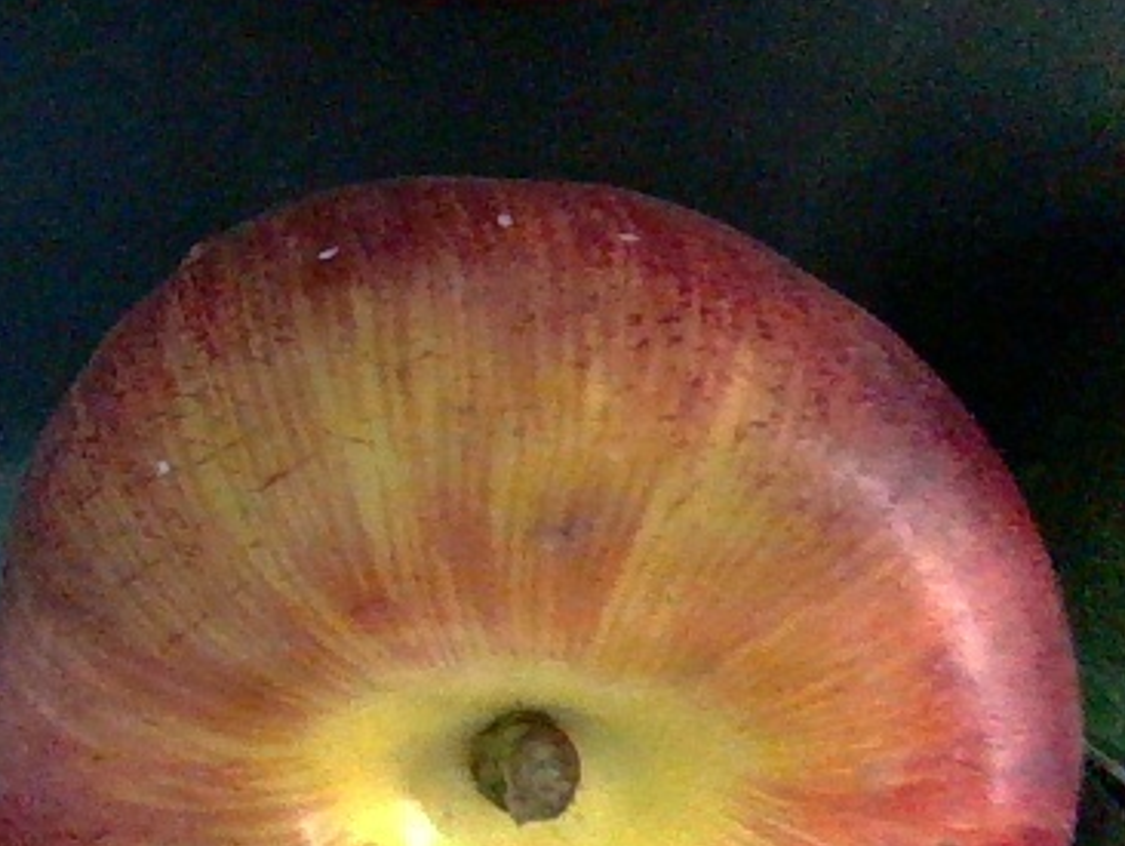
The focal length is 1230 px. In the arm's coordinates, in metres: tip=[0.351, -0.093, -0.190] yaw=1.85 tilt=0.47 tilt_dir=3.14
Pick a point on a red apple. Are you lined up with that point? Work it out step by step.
Red apple: at (521, 706)
Spot straight below the gripper: (509, 751)
Offset right in the image: about -0.006 m
Offset up in the image: about 0.012 m
Image right, in the arm's axes = (cos(yaw), sin(yaw)) = (cos(1.85), sin(1.85)) = (-0.276, 0.961)
Image up, in the arm's axes = (-sin(yaw), cos(yaw)) = (-0.961, -0.276)
Move = offset right * image right + offset up * image up = -0.006 * (-0.276, 0.961) + 0.012 * (-0.961, -0.276) = (-0.010, -0.009) m
Target = tip + move = (0.351, -0.093) + (-0.010, -0.009) = (0.341, -0.102) m
Distance to move = sqrt((-0.010)^2 + (-0.009)^2) = 0.013 m
Lined up (within 0.02 m)? 0.013 < 0.02, so yes
